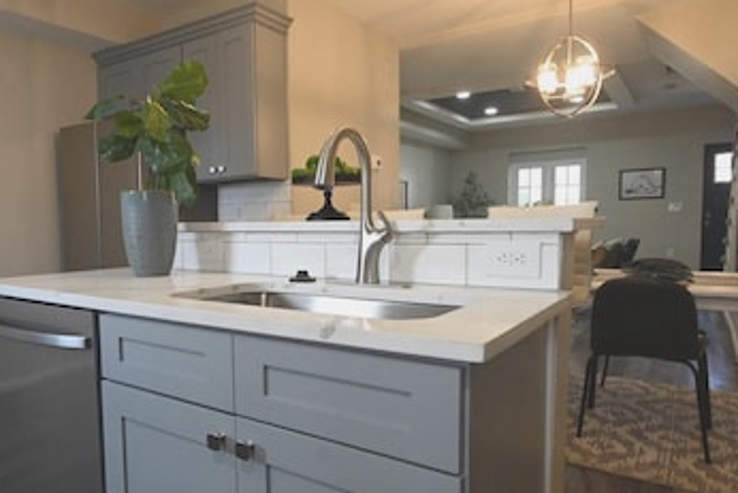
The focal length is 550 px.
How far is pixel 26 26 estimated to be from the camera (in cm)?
304

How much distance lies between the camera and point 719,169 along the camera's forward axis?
8.33 meters

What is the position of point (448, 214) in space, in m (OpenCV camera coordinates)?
(0.24, -0.10, 1.87)

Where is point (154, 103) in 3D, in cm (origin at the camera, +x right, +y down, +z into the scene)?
(-69, -46, 166)

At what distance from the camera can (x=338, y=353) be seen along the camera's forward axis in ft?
3.16

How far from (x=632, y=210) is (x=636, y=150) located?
0.87 m

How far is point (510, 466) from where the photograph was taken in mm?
1096

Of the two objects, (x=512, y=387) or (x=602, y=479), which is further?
(x=602, y=479)

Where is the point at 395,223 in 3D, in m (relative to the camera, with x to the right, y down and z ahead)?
(0.06, -0.06, 1.60)

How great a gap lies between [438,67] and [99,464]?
16.1 feet

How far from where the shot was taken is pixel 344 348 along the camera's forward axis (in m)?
0.96

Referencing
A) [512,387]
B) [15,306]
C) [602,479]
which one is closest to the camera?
[512,387]

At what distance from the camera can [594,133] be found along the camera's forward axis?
8.97m

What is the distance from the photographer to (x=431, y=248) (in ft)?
5.10

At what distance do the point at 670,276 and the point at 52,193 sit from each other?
3571 mm

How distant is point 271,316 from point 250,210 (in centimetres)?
258

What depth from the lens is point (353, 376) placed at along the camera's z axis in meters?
0.95

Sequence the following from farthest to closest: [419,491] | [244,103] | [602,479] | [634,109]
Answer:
[634,109], [244,103], [602,479], [419,491]

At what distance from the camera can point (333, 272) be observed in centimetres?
172

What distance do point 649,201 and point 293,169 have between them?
22.4 feet

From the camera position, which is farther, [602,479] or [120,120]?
[602,479]

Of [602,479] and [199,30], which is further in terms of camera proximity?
[199,30]

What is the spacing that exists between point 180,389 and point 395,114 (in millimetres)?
3849
